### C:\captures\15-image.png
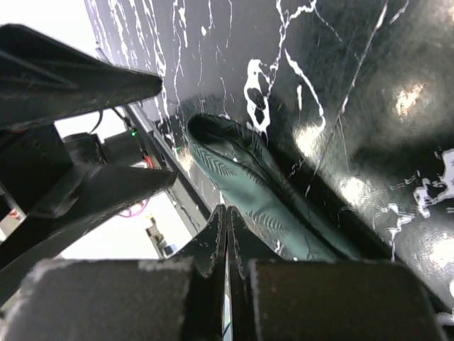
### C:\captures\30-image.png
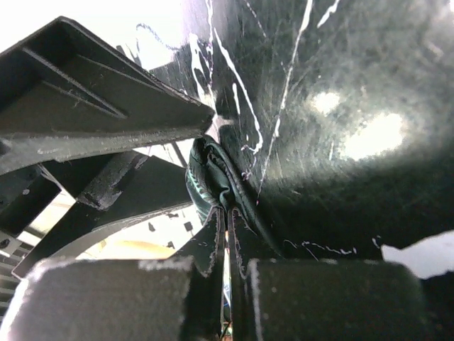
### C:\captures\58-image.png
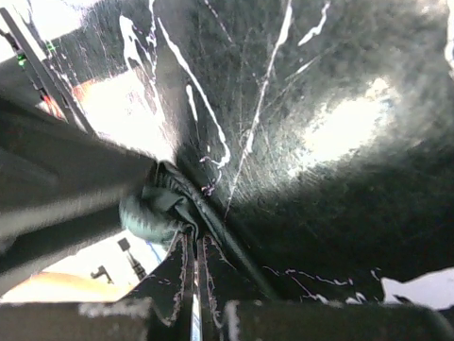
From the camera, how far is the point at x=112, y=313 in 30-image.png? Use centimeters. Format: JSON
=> {"value_cm": 3.0}
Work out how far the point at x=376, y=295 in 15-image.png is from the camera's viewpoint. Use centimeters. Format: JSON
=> {"value_cm": 3.1}
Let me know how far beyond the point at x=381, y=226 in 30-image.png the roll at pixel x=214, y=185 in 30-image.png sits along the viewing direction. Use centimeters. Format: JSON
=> {"value_cm": 9.2}
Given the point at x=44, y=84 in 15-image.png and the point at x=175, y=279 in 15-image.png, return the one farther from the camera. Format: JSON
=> {"value": "point at x=44, y=84 in 15-image.png"}
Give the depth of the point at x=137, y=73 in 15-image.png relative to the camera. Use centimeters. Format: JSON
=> {"value_cm": 13.6}
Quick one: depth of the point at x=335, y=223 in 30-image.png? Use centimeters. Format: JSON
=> {"value_cm": 6.8}
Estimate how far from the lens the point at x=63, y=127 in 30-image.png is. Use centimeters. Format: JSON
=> {"value_cm": 10.7}
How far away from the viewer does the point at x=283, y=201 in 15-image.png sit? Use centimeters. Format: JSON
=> {"value_cm": 15.3}
